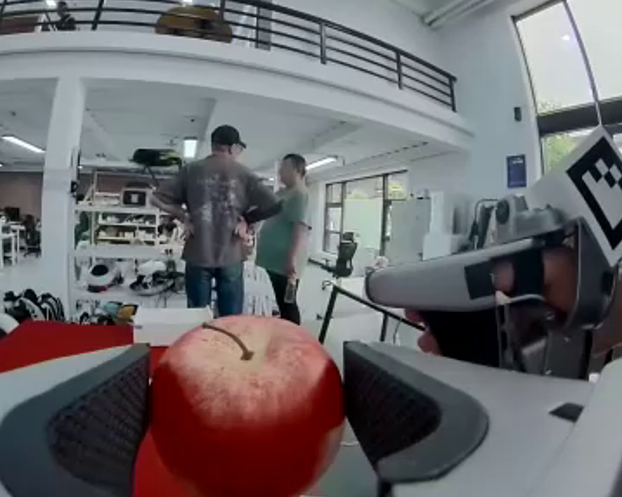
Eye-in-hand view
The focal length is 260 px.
So how far is point (281, 18) from the apple near (246, 404)? Answer in a sentence. The segment joining point (281, 18) and the apple near (246, 404) has a length of 3.77m.
i need the depth for point (120, 156)
Tell me briefly. The z-distance from the camera to point (120, 156) is 4.67m.
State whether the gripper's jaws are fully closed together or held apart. held apart, around an apple
Tell me which of point (219, 30) and point (281, 18) sits nearer to the lens. Answer in a sentence. Between point (219, 30) and point (281, 18), the one more in the foreground is point (219, 30).
Work out how far the apple near (246, 404) is from the camera's viewpoint. Answer in a sentence. From the look of it, the apple near (246, 404) is 0.07m from the camera.
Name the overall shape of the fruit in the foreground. roughly round
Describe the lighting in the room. bright, with daylight and ceiling lights
